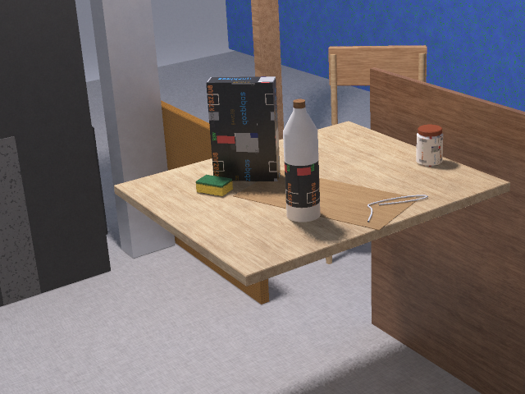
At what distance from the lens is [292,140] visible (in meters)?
2.26

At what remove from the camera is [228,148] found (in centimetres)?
258.9

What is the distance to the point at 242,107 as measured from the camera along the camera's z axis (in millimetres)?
2534

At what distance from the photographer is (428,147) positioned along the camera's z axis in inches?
103.40

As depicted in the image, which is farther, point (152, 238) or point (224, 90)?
point (152, 238)

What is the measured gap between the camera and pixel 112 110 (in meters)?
3.82

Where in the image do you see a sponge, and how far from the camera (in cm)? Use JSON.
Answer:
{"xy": [214, 185], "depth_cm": 252.8}

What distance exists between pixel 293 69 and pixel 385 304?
375.3 cm

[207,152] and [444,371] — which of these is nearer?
[444,371]

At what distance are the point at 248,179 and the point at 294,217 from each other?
0.31 meters

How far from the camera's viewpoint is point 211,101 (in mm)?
2541

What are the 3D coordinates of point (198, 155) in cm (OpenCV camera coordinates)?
(-26.5, -17.1, 376.0)

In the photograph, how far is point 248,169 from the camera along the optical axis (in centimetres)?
260.5

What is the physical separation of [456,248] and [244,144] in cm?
82.7

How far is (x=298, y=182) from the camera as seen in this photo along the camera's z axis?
2303 millimetres

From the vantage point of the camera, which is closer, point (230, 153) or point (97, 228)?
point (230, 153)

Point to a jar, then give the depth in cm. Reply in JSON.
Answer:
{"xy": [429, 145], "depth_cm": 262.4}

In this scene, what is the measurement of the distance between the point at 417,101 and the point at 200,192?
2.652ft

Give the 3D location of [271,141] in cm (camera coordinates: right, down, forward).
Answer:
(2.4, -15.5, 256.0)
